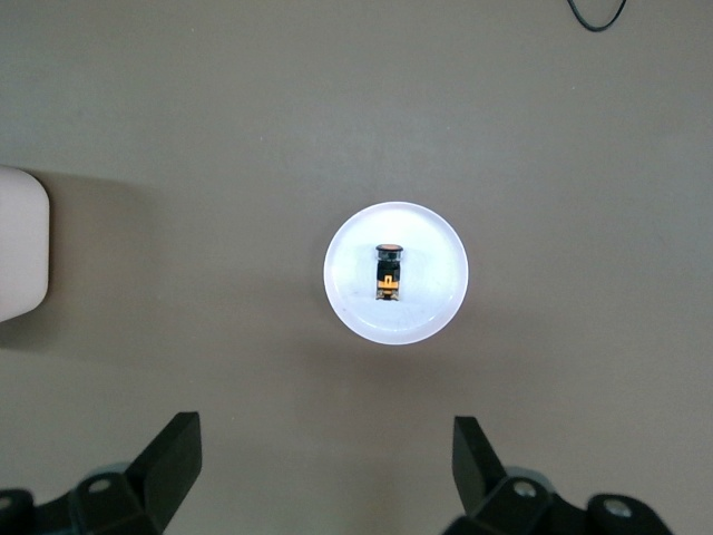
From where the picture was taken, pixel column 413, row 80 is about 21.4 inches away.
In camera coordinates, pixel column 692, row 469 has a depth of 22.9 inches.
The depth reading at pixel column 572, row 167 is 21.5 inches.
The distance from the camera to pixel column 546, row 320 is 22.4 inches.
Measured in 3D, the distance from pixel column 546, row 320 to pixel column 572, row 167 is 7.9 inches.
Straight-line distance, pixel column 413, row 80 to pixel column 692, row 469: 25.2 inches.
